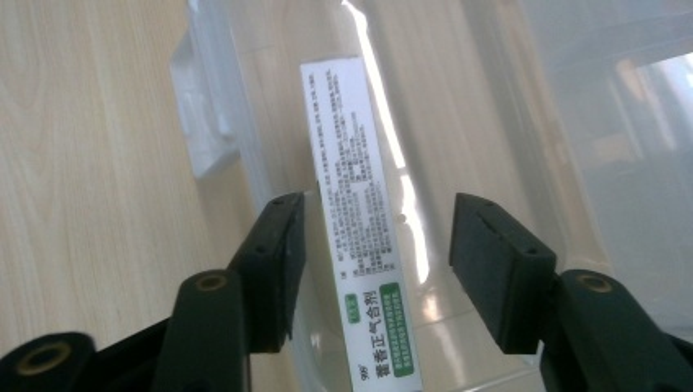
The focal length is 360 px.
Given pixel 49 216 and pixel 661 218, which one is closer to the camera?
pixel 49 216

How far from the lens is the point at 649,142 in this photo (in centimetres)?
25.2

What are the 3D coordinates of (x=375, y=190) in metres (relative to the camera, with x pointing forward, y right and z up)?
(0.143, 0.012, 0.002)

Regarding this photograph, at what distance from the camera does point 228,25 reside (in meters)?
0.145

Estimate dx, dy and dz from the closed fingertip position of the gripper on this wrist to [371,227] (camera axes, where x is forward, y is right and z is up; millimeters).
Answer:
(28, 1, -6)

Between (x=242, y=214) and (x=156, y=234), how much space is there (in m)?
0.057

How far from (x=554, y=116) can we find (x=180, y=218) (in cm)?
26.7

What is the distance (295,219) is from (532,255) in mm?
55

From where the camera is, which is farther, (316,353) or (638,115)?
(638,115)

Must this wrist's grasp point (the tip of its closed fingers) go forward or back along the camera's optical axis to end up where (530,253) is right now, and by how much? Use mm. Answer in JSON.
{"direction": "back", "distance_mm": 41}

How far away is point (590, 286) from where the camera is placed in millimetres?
67

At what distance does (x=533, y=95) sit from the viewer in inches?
9.92

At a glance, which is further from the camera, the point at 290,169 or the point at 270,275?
the point at 290,169

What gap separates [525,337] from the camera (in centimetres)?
7.6

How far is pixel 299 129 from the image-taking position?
24.1 cm

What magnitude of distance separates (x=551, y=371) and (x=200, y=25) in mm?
162

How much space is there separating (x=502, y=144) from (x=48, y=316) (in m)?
0.316

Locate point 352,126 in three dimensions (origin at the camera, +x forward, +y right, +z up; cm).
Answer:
(14.4, 0.3, 2.8)

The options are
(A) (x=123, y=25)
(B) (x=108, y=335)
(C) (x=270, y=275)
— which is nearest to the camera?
(C) (x=270, y=275)

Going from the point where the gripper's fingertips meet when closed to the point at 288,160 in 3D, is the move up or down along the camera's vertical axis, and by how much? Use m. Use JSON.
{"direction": "up", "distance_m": 0.030}

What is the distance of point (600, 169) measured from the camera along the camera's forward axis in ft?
0.816

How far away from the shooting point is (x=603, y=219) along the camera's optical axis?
24.5cm

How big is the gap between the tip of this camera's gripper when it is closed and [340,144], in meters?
0.042

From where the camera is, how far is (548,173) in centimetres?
24.7

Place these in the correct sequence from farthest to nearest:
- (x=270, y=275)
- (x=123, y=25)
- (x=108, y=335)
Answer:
(x=123, y=25) → (x=108, y=335) → (x=270, y=275)

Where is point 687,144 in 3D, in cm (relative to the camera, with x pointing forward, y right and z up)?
(25.4, 24.5, 3.7)

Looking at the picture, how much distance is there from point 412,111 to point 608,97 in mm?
144
